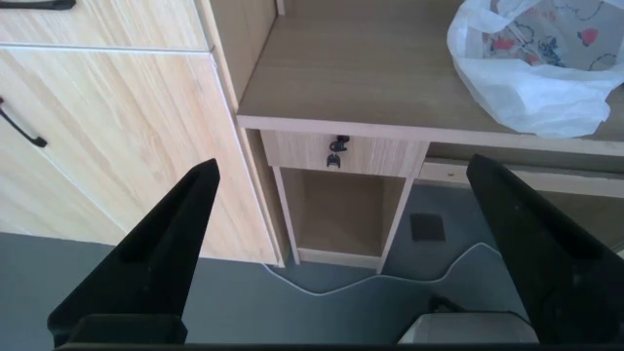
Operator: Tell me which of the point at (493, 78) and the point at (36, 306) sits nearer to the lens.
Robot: point at (493, 78)
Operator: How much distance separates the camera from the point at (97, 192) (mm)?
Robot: 810
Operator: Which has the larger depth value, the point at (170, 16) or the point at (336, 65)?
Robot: point at (336, 65)
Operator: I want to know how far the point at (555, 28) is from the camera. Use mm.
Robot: 583
